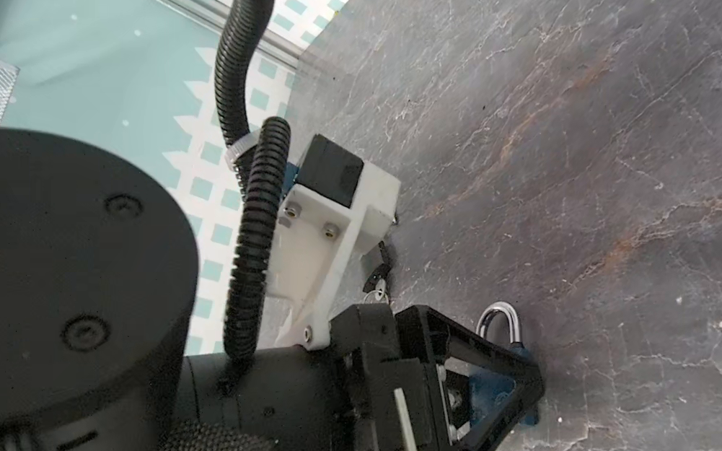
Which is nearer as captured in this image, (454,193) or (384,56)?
(454,193)

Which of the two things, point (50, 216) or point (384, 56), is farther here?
point (384, 56)

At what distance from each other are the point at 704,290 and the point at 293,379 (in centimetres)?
15.4

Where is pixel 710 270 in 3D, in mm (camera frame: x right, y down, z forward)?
(132, 16, 164)

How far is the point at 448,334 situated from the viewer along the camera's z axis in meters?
0.18

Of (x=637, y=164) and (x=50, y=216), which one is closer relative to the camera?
(x=50, y=216)

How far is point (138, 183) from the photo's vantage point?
0.365ft

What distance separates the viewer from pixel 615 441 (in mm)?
176

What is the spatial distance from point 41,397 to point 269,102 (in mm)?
902

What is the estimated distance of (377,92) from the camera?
0.52 meters

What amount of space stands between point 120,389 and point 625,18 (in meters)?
0.27

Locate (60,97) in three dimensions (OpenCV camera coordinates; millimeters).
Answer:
(-430, -170, 809)

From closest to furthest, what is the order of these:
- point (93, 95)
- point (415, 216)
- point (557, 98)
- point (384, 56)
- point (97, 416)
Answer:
point (97, 416)
point (557, 98)
point (415, 216)
point (384, 56)
point (93, 95)

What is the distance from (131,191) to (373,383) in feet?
0.28

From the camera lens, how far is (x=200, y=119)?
0.89m

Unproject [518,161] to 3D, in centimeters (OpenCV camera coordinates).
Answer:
(9.6, -3.5, 28.3)

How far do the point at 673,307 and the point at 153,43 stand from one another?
885 millimetres

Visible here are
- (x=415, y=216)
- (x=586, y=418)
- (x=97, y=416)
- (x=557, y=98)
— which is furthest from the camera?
(x=415, y=216)

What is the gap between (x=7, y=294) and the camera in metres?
0.09

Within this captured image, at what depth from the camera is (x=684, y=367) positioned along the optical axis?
16.2cm

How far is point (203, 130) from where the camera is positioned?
2.927ft

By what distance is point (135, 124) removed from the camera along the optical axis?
848 mm

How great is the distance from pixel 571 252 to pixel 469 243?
83mm
